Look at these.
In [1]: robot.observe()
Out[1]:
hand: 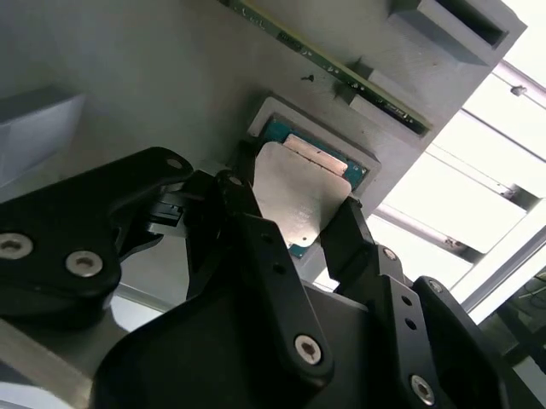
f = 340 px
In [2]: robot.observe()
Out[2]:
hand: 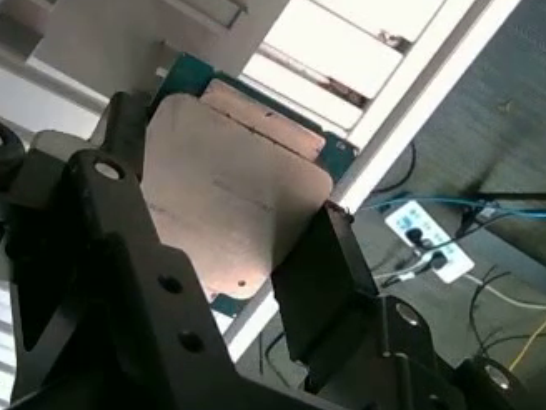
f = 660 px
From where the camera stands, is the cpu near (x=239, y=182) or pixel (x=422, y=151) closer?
cpu near (x=239, y=182)
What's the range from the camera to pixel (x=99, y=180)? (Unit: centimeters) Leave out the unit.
10.4
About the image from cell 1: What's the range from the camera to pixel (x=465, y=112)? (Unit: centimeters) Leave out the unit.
15.3
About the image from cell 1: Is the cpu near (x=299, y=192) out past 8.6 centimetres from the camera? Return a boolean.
true
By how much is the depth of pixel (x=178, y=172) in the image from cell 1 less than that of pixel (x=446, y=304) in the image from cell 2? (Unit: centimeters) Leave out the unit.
145.2
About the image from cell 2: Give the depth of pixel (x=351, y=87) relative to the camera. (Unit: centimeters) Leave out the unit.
40.1
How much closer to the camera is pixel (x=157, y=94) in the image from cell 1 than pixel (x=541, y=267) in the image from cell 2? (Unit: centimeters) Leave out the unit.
131.6
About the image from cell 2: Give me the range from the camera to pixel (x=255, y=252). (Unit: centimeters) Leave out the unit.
15.5
